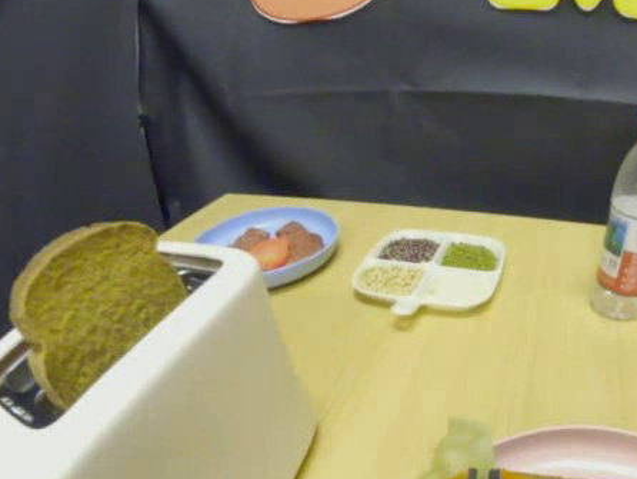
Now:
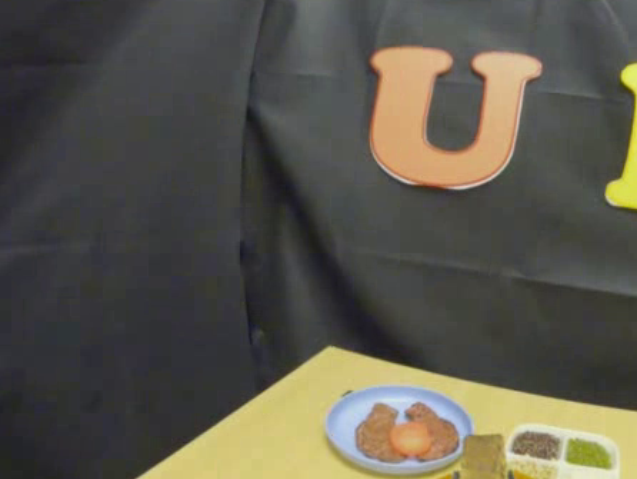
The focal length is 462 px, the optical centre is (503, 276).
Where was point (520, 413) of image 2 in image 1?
[401, 223]
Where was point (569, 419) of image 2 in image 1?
[457, 226]
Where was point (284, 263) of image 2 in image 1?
[187, 127]
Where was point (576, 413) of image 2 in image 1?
[469, 222]
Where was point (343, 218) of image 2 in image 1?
[231, 69]
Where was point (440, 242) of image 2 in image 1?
[324, 72]
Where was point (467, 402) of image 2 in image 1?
[346, 217]
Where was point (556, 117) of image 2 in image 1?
out of view
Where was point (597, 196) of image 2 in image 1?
[481, 1]
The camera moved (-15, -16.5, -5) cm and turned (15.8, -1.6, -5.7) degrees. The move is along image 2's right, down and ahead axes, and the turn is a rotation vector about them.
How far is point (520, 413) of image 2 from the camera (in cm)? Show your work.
In image 1: (401, 223)
Lens distortion: too large to triangulate
Estimated depth ≈ 71.5 cm
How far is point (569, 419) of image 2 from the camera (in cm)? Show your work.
In image 1: (457, 226)
Lens distortion: too large to triangulate
Estimated depth ≈ 71.6 cm
